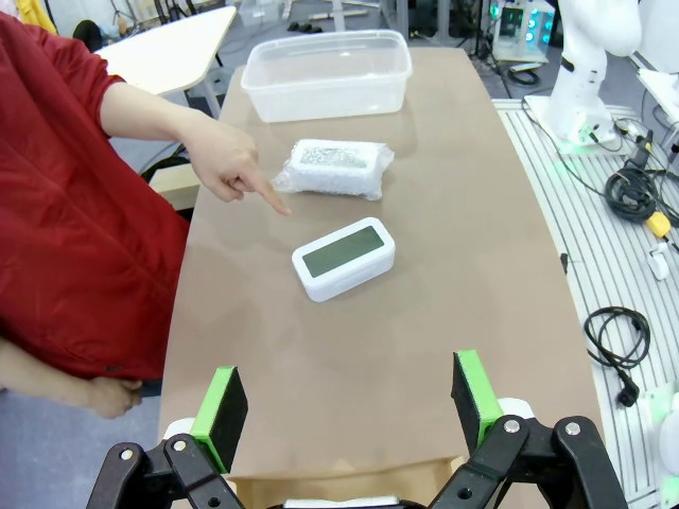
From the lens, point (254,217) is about 0.625m away.
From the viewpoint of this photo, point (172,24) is 1.185m away.
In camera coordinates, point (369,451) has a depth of 0.425m.
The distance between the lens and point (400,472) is 0.409m.
